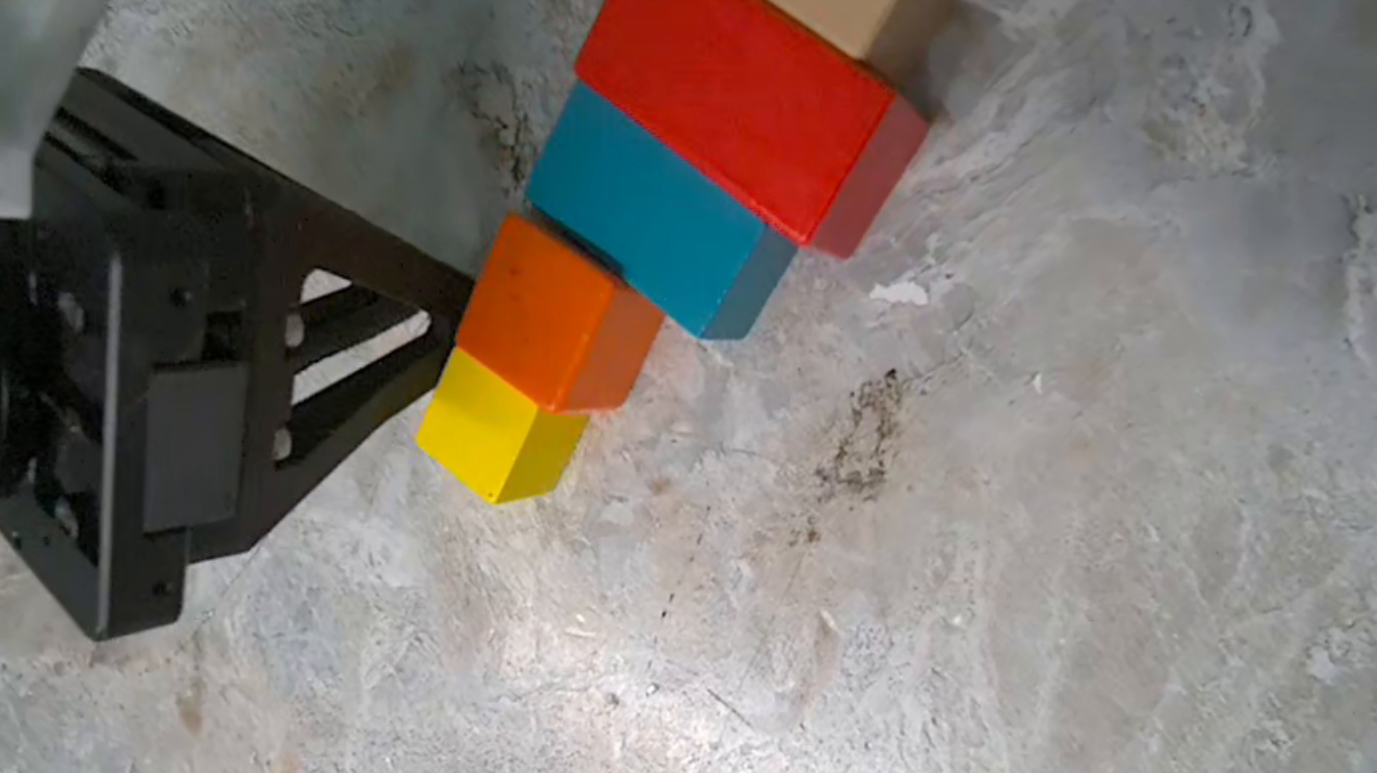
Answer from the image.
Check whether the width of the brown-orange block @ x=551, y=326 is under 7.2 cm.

Yep.

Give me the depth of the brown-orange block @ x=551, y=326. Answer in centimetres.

Estimated at 22.0 cm.

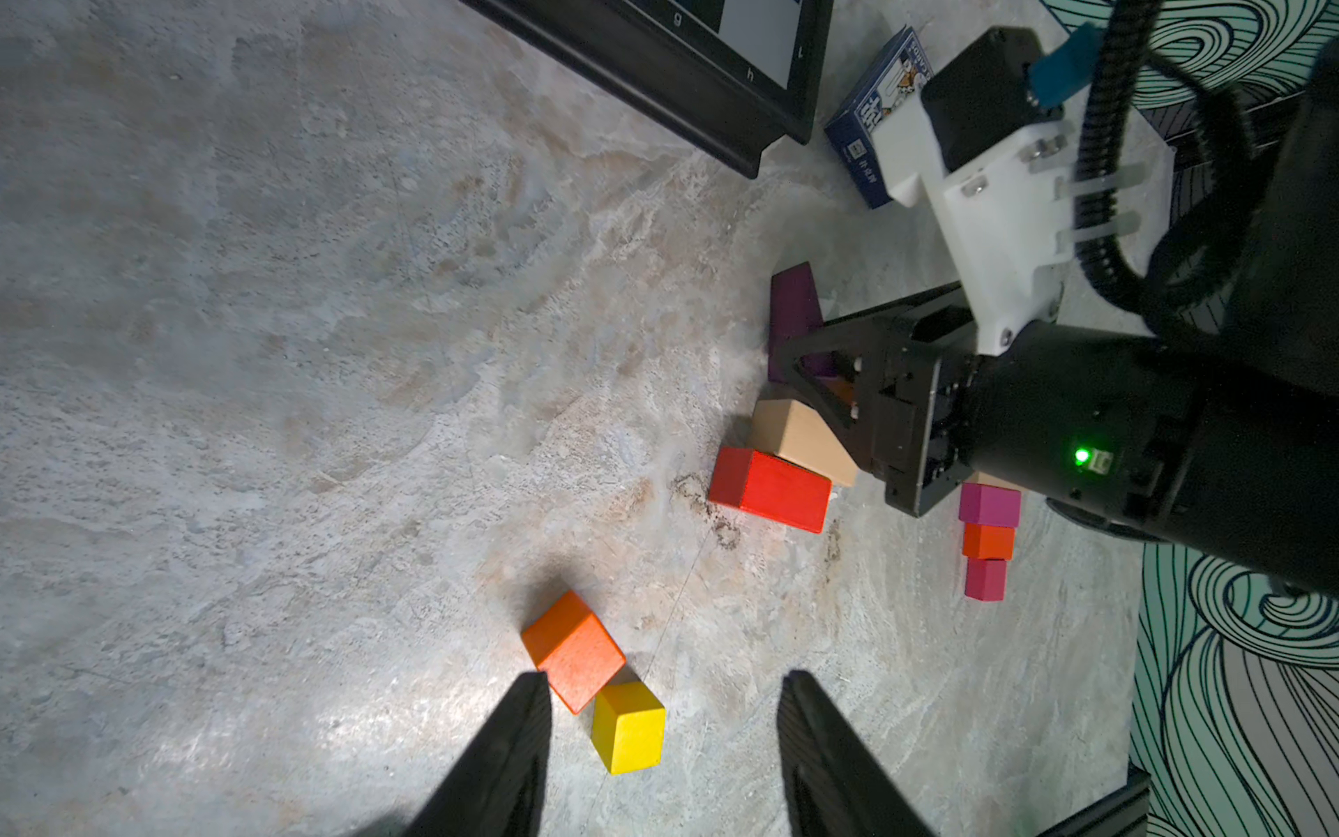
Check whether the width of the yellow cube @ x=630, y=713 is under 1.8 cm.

Nope.

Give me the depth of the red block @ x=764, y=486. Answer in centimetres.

Estimated at 24.1 cm.

